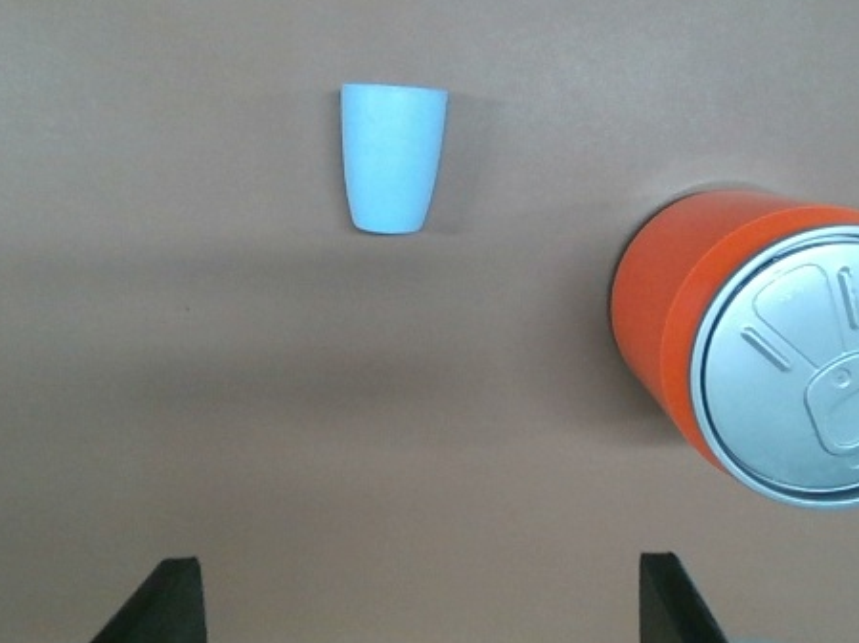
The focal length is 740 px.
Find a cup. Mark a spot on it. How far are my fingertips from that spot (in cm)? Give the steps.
Where the fingertips would meet: pixel (422, 565), depth: about 16.4 cm
Cup: pixel (393, 121), depth: about 51.8 cm
Forward = object depth - fingertip depth = 51.8 - 16.4 = 35.4 cm
Right of the fingertips: about -4.4 cm
Down from the fingertips: about -18.2 cm
Distance = sqrt(forward^2 + right^2 + down^2) = sqrt(35.4^2 + (-4.4)^2 + (-18.2)^2) = 40.0 cm
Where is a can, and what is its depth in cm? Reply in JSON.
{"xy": [808, 345], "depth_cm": 40.7}
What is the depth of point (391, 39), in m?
0.576
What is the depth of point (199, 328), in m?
0.619
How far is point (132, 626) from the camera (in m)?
0.122
